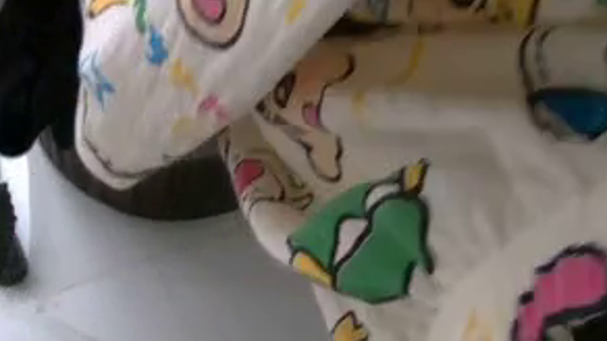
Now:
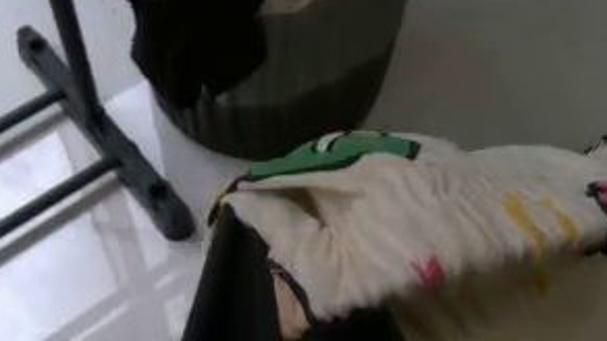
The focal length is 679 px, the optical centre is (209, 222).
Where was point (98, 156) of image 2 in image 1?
out of view
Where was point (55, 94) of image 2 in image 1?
out of view
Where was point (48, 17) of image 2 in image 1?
out of view
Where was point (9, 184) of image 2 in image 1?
out of view
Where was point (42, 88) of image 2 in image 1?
out of view
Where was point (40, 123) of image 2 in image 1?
out of view
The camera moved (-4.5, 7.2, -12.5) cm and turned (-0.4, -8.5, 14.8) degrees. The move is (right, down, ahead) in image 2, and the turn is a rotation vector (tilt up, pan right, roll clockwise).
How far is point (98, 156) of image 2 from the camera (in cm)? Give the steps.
Same point in image 1: out of view, so can't triangulate
Estimated depth ~ 88.5 cm
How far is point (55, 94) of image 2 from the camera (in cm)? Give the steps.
Same point in image 1: out of view, so can't triangulate
Estimated depth ~ 90.9 cm
